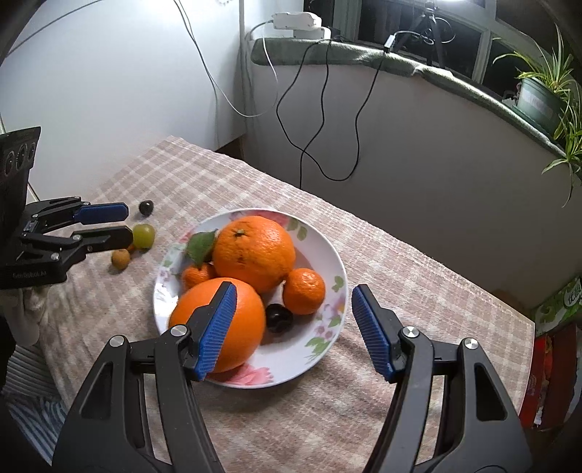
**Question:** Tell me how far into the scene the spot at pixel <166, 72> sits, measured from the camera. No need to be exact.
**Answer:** 35 cm

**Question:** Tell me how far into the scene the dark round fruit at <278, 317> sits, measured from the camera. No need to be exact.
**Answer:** 18 cm

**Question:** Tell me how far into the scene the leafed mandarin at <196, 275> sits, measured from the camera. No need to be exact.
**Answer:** 18 cm

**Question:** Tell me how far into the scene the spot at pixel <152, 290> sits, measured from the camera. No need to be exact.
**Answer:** 21 cm

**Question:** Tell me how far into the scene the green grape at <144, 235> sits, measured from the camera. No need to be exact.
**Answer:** 23 cm

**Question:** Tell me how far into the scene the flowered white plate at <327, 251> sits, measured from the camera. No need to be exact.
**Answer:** 21 cm

